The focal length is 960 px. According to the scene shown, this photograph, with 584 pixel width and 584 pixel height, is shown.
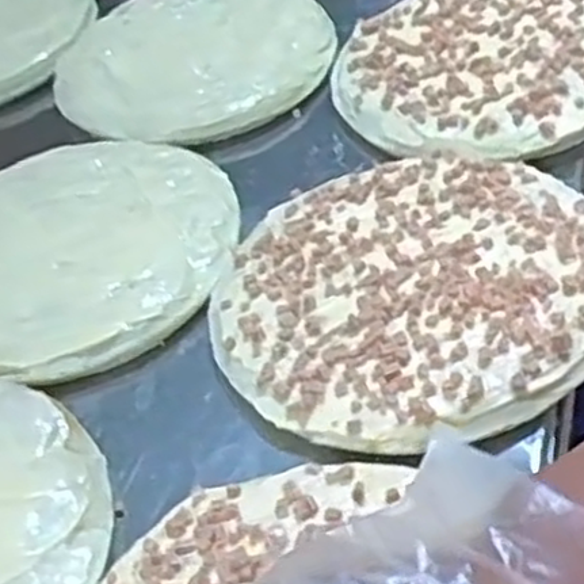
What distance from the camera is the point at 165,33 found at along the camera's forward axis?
2.232 feet

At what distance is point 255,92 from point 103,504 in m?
0.306

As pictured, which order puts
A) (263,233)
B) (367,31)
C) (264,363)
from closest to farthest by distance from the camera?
(264,363), (263,233), (367,31)

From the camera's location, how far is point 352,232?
0.515m

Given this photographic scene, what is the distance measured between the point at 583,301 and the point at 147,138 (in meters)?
0.303

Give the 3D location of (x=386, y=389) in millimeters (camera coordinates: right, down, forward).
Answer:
(43, 44, 435)

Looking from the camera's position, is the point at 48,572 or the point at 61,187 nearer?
the point at 48,572

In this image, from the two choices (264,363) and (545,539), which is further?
(264,363)

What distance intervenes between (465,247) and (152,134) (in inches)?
9.26

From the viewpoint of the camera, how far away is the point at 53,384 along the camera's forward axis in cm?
48.9

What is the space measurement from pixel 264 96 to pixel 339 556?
39.4 cm

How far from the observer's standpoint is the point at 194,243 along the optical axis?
53.2 cm

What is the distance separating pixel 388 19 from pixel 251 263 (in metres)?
0.244

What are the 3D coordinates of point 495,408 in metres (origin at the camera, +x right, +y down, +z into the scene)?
(0.088, 0.050, 0.420)

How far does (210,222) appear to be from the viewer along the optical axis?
54.3cm

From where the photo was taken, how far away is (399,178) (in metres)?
0.544

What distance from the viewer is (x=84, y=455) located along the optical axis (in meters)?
0.444

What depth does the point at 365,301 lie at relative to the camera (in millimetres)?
473

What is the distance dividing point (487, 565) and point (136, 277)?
0.297 meters

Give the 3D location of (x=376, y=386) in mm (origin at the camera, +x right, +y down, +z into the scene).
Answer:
(38, 43, 438)

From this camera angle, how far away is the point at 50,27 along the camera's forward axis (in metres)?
0.691

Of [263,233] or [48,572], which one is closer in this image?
[48,572]

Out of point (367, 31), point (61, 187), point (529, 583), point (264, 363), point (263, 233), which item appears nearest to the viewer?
point (529, 583)
